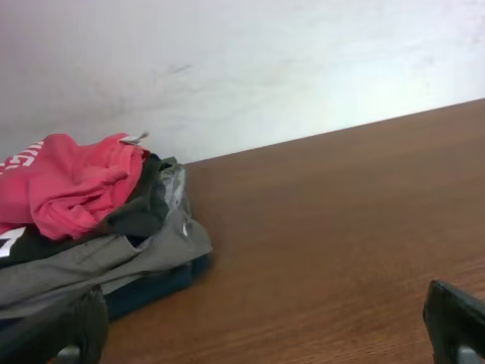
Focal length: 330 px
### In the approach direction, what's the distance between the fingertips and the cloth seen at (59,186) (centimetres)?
21.9 centimetres

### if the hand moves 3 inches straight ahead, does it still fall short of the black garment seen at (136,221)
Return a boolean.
True

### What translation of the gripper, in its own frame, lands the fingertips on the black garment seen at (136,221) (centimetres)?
Left by 12.6 centimetres, then down by 9.9 centimetres, then forward by 19.4 centimetres

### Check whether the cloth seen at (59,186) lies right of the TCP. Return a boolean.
False

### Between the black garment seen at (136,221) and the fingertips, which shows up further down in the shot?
The fingertips

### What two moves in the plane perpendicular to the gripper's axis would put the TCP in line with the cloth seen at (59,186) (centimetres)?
Left by 20.8 centimetres, then down by 7.4 centimetres

